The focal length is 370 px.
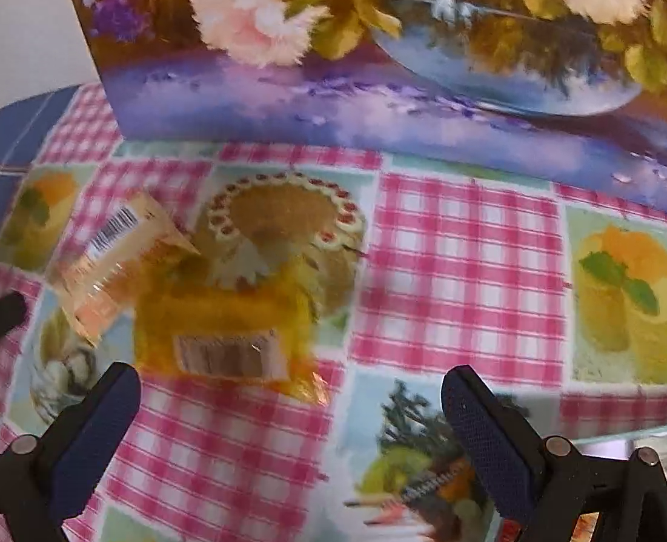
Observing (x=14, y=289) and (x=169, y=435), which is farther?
(x=14, y=289)

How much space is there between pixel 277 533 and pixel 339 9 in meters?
0.28

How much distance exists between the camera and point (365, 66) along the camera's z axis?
19.6cm

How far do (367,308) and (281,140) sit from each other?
136 mm

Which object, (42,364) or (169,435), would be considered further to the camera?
(42,364)

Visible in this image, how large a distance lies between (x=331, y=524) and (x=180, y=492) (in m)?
0.09

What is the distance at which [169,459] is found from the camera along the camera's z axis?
177 mm

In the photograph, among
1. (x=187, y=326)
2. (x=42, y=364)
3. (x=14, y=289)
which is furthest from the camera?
(x=14, y=289)

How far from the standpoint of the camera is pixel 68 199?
269mm

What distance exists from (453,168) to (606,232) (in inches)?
4.64

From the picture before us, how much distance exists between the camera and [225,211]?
0.24 m

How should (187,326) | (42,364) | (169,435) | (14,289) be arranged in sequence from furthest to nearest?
1. (14,289)
2. (42,364)
3. (169,435)
4. (187,326)

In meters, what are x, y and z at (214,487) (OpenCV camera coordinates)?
(-0.061, 0.118, 0.169)

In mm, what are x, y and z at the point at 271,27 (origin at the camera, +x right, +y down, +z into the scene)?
(-33, -146, 186)

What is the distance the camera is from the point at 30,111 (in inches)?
14.25

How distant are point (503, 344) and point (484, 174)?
113 millimetres

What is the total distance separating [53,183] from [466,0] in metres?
0.38

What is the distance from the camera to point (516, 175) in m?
0.23

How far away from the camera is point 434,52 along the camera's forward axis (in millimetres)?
178

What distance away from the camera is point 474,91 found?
190mm

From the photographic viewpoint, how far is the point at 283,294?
176 millimetres

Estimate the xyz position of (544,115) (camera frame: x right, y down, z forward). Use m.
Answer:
(0.132, -0.092, 0.186)

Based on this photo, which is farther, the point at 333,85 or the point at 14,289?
the point at 14,289
